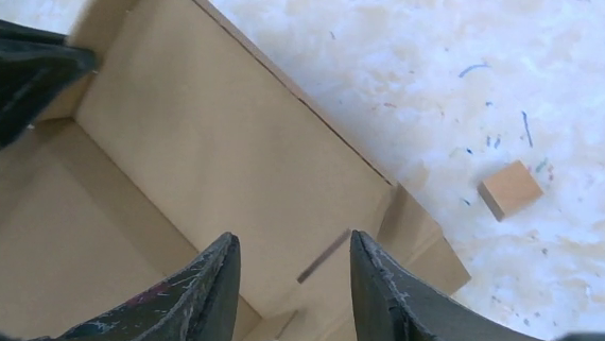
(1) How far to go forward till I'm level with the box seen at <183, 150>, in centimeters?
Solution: 12.0
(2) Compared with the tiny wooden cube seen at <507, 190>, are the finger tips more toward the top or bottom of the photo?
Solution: bottom
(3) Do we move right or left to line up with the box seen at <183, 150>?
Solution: left
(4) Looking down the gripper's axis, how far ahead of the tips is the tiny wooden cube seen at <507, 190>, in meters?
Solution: 0.083
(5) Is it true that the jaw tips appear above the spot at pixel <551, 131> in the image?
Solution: no
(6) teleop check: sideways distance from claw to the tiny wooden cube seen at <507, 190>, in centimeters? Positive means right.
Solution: 12.0
